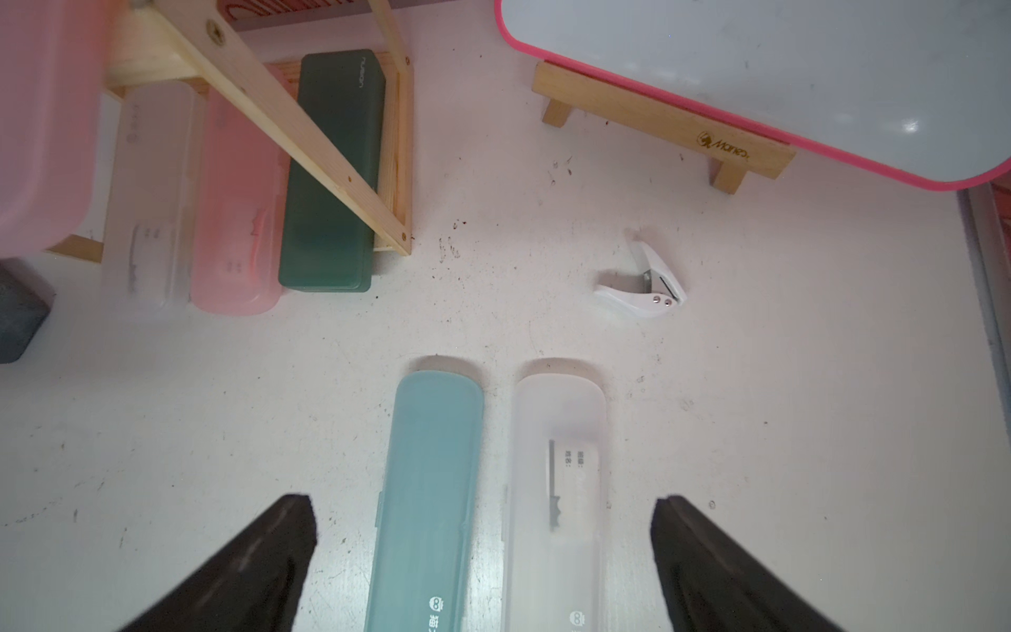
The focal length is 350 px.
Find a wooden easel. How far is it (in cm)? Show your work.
Position in the image: (745, 152)
Endpoints: (535, 92), (778, 176)
Apparent size = √((778 − 535)² + (176 − 92)²) = 257 px
Physical size ≈ 19.0 cm
Depth = focal length × physical size ÷ apparent size = 350 × 19.0 ÷ 257 = 25.9 cm
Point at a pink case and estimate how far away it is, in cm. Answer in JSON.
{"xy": [244, 174], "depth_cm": 31.3}
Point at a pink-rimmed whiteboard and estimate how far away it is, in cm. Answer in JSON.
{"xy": [872, 82], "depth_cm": 21.7}
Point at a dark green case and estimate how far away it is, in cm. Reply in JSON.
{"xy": [342, 82], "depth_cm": 30.4}
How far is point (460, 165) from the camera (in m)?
0.338
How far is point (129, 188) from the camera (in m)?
0.328
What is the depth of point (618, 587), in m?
0.273
